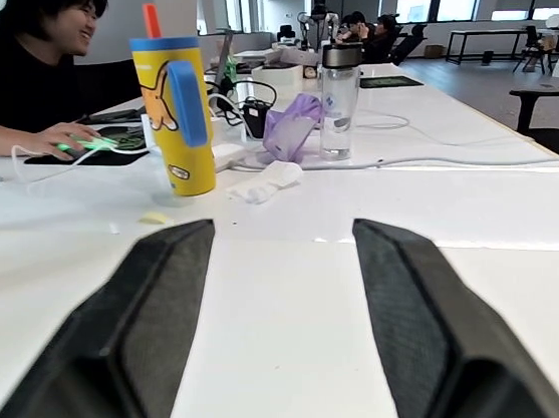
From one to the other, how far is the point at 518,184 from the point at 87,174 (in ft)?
2.276

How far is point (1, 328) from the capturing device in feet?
0.806

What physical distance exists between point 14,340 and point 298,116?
450mm

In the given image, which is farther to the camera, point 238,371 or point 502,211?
point 502,211

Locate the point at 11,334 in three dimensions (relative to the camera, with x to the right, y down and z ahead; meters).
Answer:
(-0.219, 0.103, 0.240)

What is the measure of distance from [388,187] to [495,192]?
0.136m

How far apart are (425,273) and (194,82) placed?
14.02 inches

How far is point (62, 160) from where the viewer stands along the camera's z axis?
24.45 inches

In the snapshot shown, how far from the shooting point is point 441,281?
6.2 cm

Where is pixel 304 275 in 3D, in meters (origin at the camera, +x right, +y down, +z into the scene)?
(0.024, 0.064, 0.292)

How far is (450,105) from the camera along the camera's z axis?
85.8 centimetres

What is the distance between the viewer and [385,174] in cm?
48.6

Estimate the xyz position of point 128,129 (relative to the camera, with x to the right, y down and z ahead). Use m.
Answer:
(-0.404, -0.212, 0.817)

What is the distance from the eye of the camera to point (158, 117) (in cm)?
40.8

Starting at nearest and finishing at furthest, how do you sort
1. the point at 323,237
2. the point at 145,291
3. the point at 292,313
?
1. the point at 145,291
2. the point at 292,313
3. the point at 323,237

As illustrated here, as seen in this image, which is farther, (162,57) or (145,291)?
(162,57)

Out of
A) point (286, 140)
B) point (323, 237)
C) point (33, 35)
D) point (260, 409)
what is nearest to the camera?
point (260, 409)

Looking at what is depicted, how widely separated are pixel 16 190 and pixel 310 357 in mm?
551

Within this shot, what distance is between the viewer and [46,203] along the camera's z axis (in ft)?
1.472

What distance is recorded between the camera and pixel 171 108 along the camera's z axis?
0.397m

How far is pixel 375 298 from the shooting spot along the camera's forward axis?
8.2cm

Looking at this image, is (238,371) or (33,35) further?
(33,35)

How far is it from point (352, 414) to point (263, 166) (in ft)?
1.359
